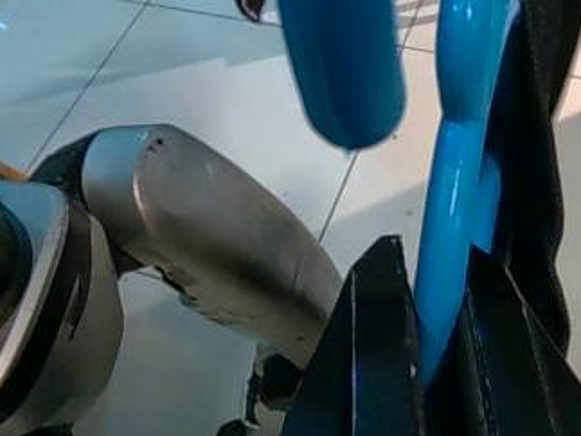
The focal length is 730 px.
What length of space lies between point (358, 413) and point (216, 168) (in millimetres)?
410

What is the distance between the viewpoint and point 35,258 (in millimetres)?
321

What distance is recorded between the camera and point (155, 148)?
1.409 feet

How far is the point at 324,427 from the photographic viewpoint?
7.4 centimetres

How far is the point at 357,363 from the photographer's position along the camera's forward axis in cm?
7.6

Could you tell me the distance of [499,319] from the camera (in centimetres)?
8.1

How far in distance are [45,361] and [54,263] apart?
0.131ft

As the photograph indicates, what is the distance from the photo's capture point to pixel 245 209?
0.489m

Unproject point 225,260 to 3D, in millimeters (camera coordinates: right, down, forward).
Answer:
(-40, 25, 475)

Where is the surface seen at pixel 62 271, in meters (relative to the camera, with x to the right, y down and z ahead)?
(-0.097, 0.022, 0.327)

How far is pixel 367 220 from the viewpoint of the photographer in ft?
3.754

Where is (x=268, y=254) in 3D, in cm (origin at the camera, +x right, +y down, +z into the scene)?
(-1.4, 2.4, 51.1)

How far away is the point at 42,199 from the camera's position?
348 mm

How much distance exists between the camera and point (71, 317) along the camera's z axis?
1.079 ft
